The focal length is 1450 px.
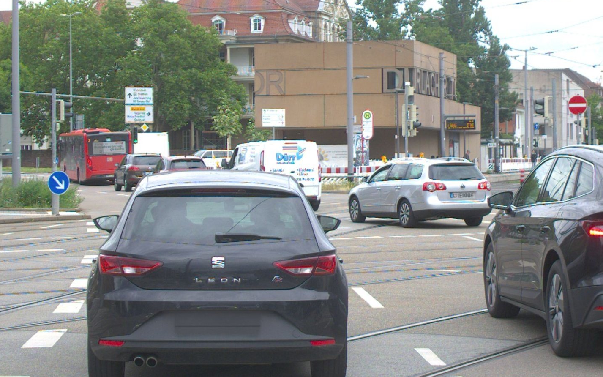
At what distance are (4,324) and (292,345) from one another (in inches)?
210

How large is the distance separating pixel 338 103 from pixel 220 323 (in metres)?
71.4

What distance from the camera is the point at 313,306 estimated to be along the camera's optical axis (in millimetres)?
8773

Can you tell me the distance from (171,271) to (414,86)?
70.7m

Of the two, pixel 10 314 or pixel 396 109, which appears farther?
pixel 396 109

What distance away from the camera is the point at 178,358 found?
8653mm

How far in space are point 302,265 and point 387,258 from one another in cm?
1280

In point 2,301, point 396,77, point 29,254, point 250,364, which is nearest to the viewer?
point 250,364

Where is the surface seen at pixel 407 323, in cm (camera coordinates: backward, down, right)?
(-1333, 123, 98)

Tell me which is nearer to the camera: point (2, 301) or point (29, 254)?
point (2, 301)

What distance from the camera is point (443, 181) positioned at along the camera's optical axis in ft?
98.6

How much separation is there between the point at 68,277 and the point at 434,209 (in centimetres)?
1307

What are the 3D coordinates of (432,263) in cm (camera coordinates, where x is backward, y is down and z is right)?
(-2039, 105, 185)

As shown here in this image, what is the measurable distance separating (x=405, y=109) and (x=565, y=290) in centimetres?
6801

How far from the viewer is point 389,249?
932 inches

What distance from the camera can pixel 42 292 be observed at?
16.4 meters

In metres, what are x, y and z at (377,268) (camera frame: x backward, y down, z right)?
(-19.70, 1.08, 1.03)

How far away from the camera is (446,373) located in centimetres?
1036

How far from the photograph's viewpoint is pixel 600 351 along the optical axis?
34.0 feet

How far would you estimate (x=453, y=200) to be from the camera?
1179 inches

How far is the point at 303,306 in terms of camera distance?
8.72 meters

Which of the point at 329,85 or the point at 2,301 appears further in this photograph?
the point at 329,85

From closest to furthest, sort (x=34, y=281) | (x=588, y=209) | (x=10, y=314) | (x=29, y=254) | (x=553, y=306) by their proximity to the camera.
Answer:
(x=588, y=209) → (x=553, y=306) → (x=10, y=314) → (x=34, y=281) → (x=29, y=254)
